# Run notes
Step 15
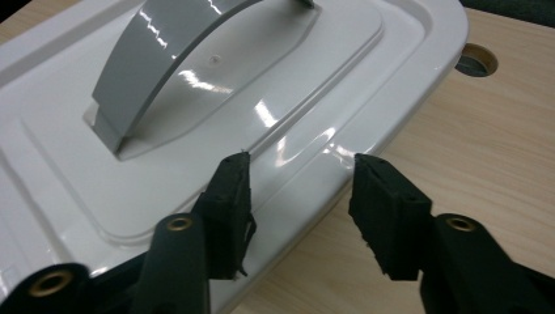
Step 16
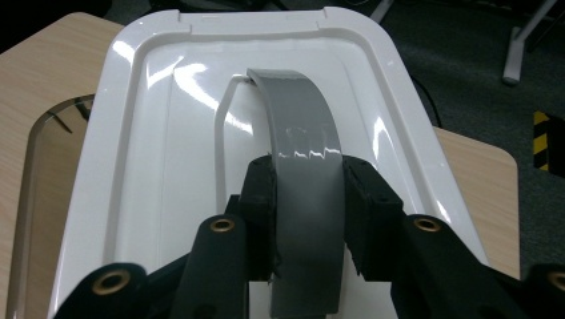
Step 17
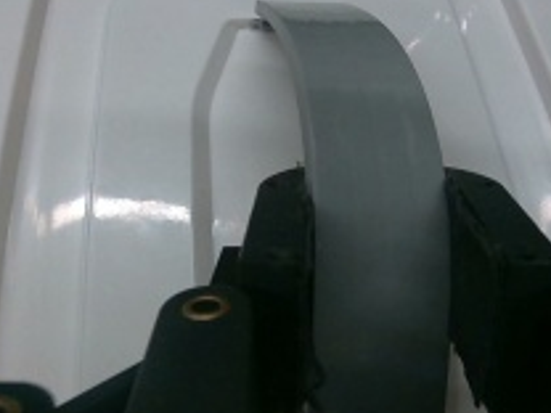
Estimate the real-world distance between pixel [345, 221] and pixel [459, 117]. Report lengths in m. 0.109 m
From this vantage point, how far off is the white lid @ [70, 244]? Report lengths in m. 0.175 m
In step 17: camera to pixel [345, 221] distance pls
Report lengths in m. 0.092 m
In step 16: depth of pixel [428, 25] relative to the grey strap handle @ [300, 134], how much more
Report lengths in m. 1.498 m
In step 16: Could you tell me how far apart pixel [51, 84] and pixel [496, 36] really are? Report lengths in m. 1.974 m
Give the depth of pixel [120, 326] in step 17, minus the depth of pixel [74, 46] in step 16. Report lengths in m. -0.332 m
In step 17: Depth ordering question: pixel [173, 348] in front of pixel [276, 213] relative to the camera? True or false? True
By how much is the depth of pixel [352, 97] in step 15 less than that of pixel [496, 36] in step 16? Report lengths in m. 1.381 m
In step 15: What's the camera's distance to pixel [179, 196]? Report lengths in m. 0.173 m
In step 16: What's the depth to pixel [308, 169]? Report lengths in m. 0.096 m
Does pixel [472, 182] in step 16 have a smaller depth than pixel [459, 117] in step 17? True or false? False
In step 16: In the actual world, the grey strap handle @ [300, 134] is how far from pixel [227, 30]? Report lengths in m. 0.162 m
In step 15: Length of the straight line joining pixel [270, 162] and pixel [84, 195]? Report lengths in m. 0.118 m
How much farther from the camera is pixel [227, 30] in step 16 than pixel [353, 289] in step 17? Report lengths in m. 0.139 m
